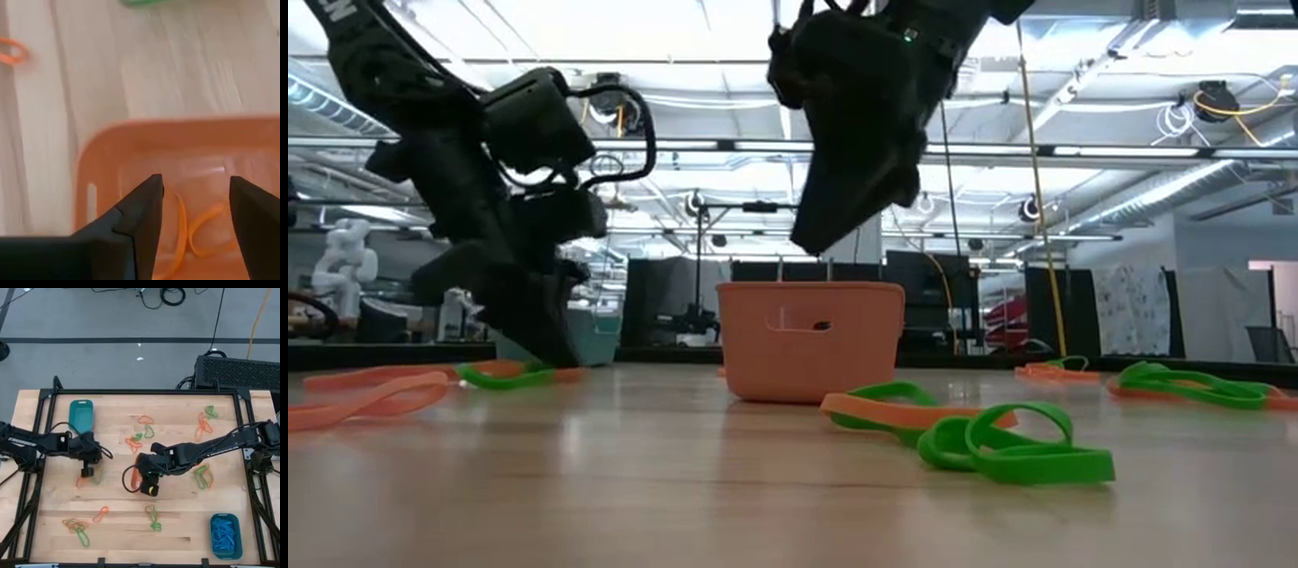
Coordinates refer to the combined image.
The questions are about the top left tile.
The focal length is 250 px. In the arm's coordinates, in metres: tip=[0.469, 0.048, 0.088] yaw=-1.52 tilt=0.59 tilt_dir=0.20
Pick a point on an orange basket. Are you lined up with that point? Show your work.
Orange basket: pixel (212, 128)
Spot straight below the gripper: (199, 190)
Error right in the image ≈ 0.010 m
Error up in the image ≈ 0.037 m
Image right, in the arm's axes = (cos(yaw), sin(yaw)) = (cos(-1.52), sin(-1.52)) = (0.051, -0.999)
Image up, in the arm's axes = (-sin(yaw), cos(yaw)) = (0.999, 0.051)
Move = error right × image right + error up × image up = 0.010 × (0.051, -0.999) + 0.037 × (0.999, 0.051) = (0.037, -0.008) m
Target = tip + move = (0.469, 0.048) + (0.037, -0.008) = (0.506, 0.040) m
Length of the move = √(0.037² + (-0.008)²) = 0.038 m
Lined up (within 0.02 m)? 0.038 ≥ 0.02, so no
